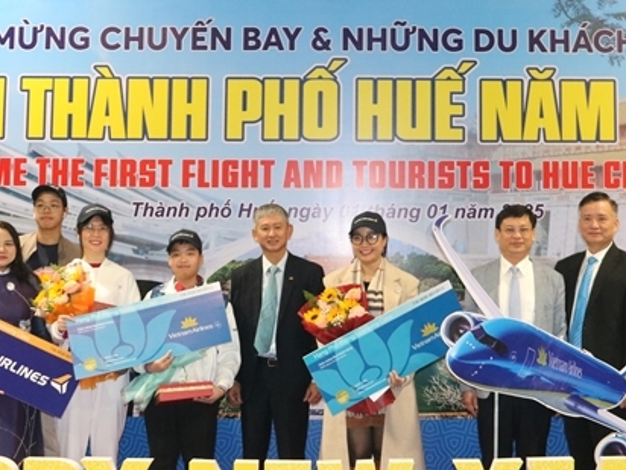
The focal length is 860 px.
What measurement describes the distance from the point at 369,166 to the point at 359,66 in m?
0.50

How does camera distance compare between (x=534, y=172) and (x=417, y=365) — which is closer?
(x=417, y=365)

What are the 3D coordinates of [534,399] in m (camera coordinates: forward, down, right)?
(3.46, 0.67, 0.91)

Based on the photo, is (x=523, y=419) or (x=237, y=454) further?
(x=237, y=454)

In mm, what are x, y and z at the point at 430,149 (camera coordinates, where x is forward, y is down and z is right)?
(4281, -424, 590)

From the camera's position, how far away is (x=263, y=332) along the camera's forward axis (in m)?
3.87

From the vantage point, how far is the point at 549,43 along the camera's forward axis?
4277mm

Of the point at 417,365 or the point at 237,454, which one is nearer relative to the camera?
the point at 417,365

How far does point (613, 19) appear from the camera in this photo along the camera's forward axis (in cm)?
427

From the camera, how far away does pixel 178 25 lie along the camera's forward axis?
4.36 metres

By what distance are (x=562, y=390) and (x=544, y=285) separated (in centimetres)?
63

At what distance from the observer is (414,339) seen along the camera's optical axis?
11.3 feet

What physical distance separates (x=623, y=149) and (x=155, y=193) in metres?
2.35

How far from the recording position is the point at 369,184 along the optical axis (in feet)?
14.1

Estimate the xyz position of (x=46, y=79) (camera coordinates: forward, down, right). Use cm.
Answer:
(437, -76, -131)

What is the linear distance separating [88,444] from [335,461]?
4.37ft

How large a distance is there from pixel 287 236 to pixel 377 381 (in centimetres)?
88

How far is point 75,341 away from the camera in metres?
3.54

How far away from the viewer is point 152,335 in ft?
11.7

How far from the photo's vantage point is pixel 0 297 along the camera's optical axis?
3.73 metres

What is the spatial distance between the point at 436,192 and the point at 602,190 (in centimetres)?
83
